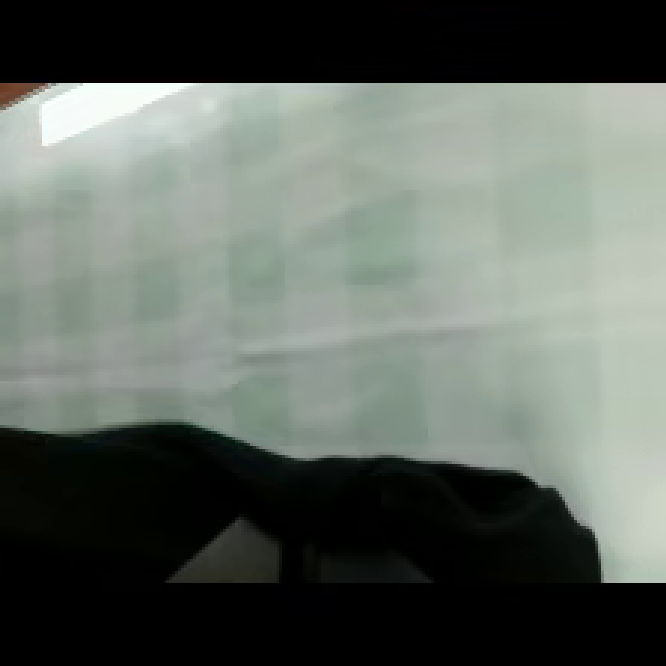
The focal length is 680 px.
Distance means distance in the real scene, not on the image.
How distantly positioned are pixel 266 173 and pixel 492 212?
0.14 metres

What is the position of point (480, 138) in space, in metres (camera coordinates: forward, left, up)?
(0.327, -0.092, 0.111)

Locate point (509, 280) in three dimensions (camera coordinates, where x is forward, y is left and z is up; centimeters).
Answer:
(31.8, -10.3, 4.2)

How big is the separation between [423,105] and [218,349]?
6.96 inches

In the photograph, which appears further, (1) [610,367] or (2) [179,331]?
(2) [179,331]

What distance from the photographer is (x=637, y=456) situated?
0.28 m

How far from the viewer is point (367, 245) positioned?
358mm

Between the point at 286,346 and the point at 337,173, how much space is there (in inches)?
3.86

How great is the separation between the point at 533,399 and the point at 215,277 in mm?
200

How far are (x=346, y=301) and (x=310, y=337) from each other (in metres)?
0.03

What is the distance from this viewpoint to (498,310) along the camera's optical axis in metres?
0.32

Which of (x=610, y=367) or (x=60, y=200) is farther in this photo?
(x=60, y=200)

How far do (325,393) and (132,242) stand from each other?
0.18 metres

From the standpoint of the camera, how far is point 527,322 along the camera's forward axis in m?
0.31

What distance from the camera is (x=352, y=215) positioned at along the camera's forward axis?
0.36m

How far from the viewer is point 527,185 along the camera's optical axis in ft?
1.03

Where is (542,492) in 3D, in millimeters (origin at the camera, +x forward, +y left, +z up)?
(294, -109, -53)

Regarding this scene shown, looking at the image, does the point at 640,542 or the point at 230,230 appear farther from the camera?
the point at 230,230

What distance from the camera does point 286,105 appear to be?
1.270 feet

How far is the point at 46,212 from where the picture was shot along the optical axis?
1.638ft

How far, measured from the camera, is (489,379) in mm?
321
